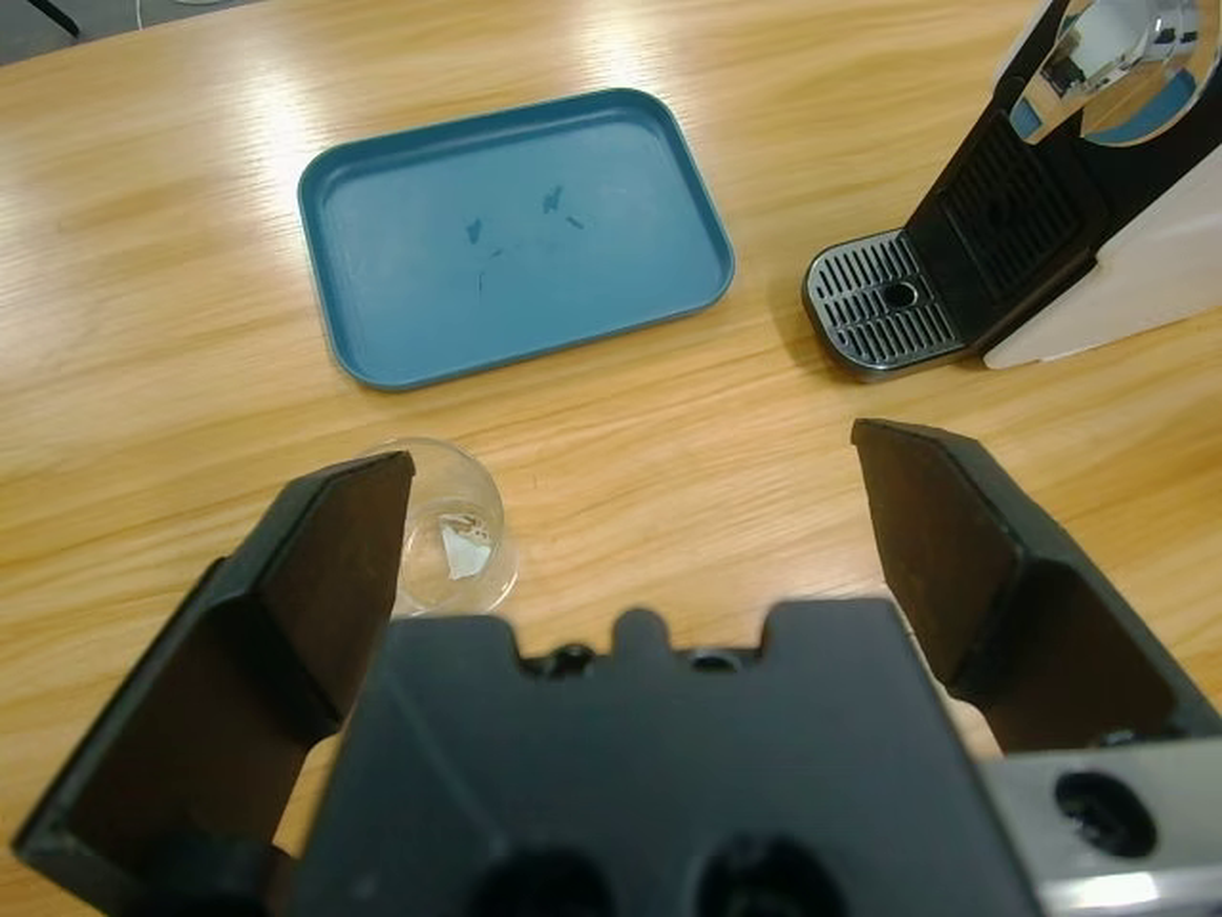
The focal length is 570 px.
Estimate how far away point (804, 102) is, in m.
0.394
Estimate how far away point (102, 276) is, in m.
0.326
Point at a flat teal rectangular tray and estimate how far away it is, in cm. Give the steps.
Location: (510, 224)
Edge pixels: (315, 281), (704, 188)
Size in the image = √((704 - 315)² + (281 - 188)²) = 400 px
Real size ≈ 24.2 cm
Depth = focal length · real size / size in the image = 570 · 24.2 / 400 = 34.5 cm
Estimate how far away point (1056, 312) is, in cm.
28.1
